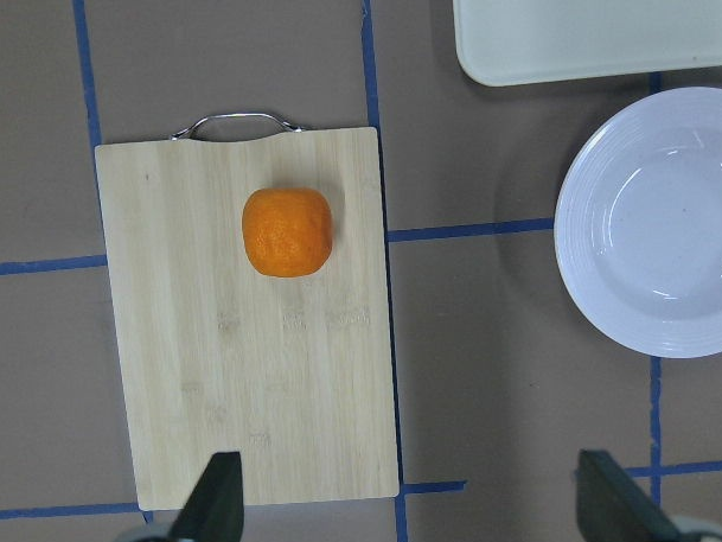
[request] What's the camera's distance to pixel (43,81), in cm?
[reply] The depth is 46.6 centimeters.
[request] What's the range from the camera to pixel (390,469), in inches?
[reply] It's 19.8 inches away.
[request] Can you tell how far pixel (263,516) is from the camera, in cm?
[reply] 52.2 centimeters from the camera.
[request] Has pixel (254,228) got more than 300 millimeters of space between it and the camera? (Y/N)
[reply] Y
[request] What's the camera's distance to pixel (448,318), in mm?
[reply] Its depth is about 494 millimeters.
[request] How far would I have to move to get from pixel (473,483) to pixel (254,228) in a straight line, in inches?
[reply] That's roughly 12.4 inches.
